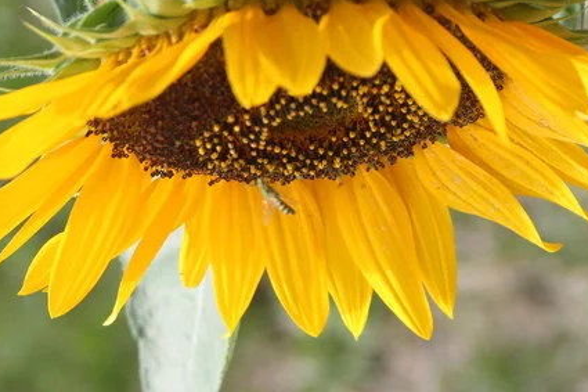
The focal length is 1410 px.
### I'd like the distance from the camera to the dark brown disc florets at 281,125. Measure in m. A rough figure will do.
0.44 metres

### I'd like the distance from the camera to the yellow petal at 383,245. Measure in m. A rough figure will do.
0.47 metres

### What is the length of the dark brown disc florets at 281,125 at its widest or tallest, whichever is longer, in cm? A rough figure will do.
12 centimetres

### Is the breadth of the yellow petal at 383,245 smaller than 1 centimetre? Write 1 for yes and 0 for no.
0

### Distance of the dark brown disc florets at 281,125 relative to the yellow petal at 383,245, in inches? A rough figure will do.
2 inches

